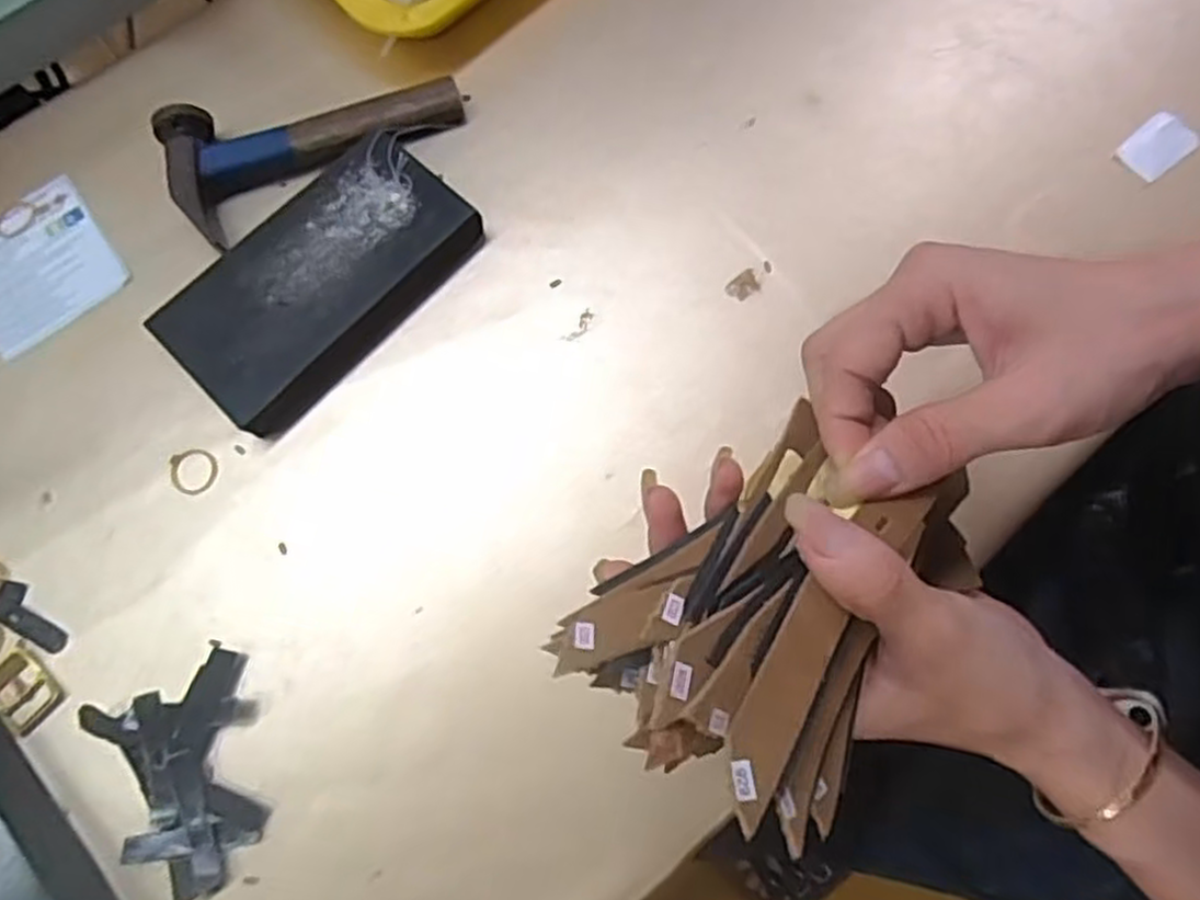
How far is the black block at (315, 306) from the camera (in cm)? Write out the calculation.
Edge pixels: (202, 389), (437, 174)
Real size ≈ 16.2 cm
Size in pixels = √((437 − 202)² + (389 − 174)²) = 319 px
Focal length ≈ 820 px
Distance = focal length × real size / size in pixels = 820 × 16.2 / 319 = 41.6 cm
